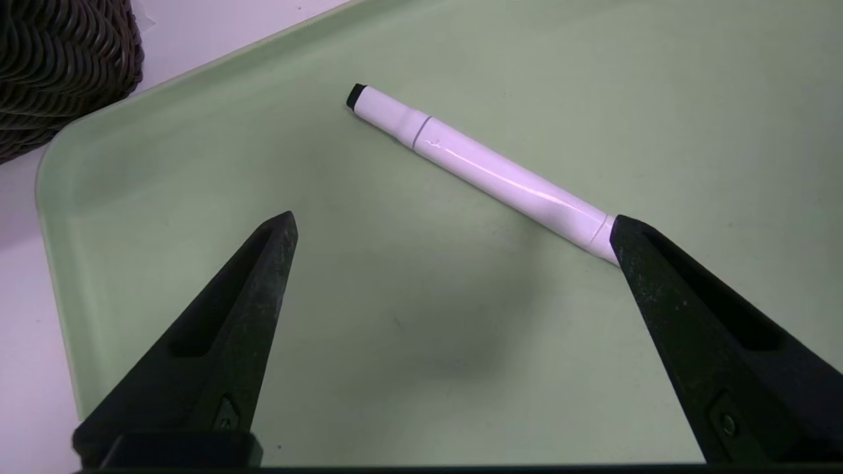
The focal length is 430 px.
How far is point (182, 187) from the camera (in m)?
0.21
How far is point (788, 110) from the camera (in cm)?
16.5
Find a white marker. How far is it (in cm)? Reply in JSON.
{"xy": [516, 186], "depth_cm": 16.8}
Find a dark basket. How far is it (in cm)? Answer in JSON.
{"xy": [71, 53], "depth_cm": 17.6}
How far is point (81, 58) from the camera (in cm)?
18.2
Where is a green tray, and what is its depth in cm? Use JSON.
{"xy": [463, 354], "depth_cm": 18.0}
